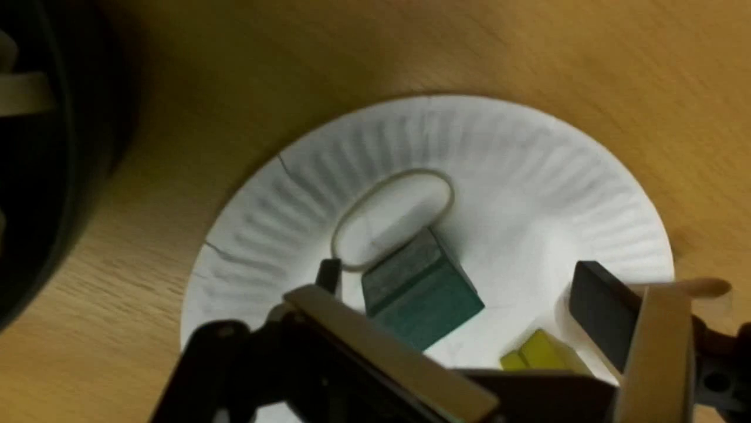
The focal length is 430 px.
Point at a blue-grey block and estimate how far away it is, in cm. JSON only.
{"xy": [426, 302], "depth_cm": 17.1}
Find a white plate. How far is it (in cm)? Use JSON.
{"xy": [528, 171], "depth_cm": 18.7}
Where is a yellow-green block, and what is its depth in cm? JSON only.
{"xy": [542, 352], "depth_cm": 21.5}
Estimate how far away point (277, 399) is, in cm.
11.2
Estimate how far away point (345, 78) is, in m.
0.174
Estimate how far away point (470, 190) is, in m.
0.187
